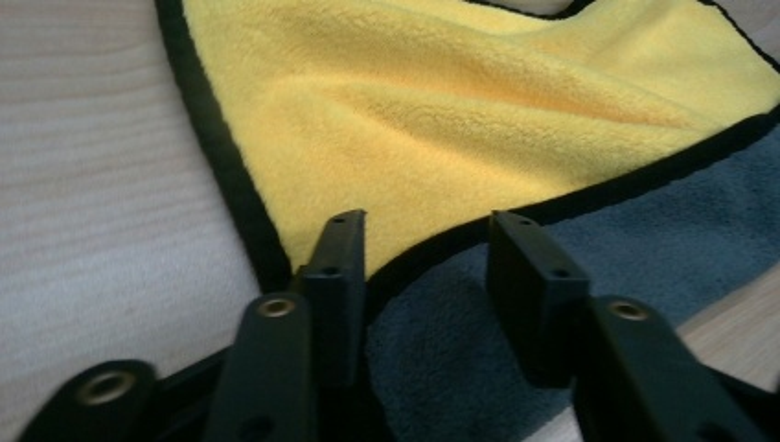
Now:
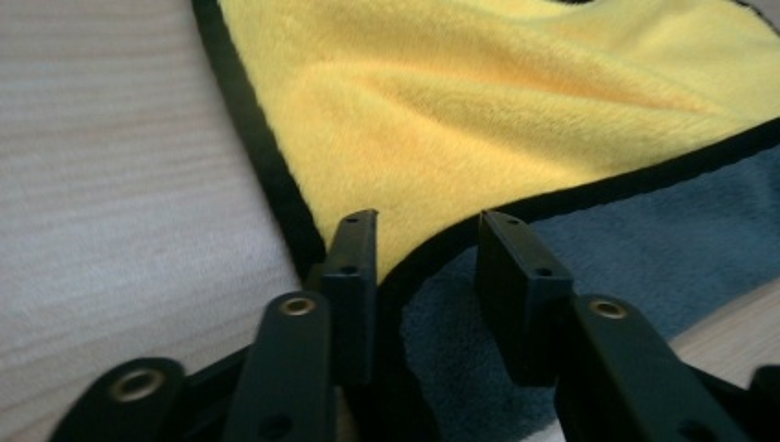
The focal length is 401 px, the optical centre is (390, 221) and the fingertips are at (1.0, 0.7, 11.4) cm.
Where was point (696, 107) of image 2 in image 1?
[671, 117]
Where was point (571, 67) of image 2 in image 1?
[546, 79]
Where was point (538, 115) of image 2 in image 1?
[510, 127]
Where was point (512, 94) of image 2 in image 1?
[484, 107]
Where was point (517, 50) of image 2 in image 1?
[491, 63]
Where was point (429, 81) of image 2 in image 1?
[400, 95]
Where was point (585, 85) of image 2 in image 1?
[561, 98]
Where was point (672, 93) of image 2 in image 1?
[647, 103]
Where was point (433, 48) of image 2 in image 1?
[405, 62]
